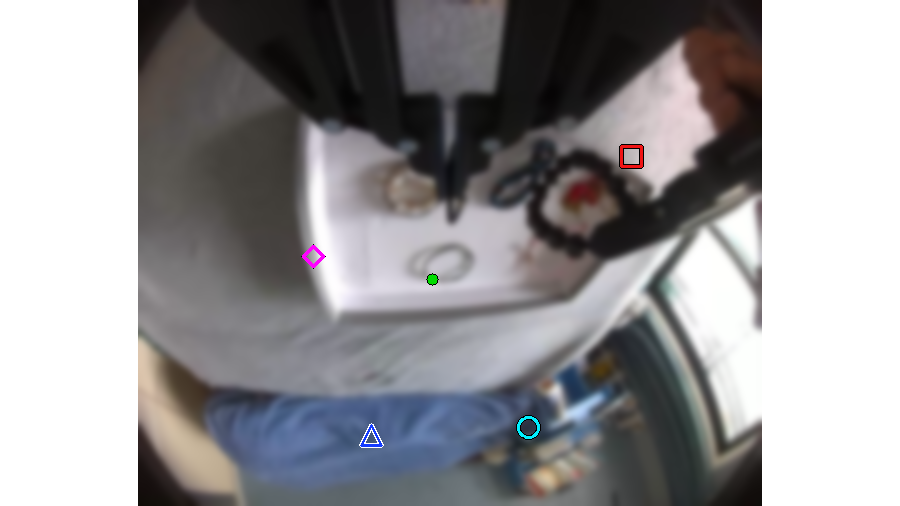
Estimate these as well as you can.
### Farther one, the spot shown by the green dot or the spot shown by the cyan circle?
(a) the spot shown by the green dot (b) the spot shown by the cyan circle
(b)

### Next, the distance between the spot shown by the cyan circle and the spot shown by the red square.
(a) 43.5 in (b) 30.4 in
(a)

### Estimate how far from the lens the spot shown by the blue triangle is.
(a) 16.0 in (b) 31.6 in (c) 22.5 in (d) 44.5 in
(c)

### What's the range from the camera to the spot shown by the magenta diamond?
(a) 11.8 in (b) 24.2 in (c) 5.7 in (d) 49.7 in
(c)

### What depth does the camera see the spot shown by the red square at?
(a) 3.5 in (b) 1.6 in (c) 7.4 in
(c)

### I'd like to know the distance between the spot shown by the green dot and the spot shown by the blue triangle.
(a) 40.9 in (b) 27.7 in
(b)

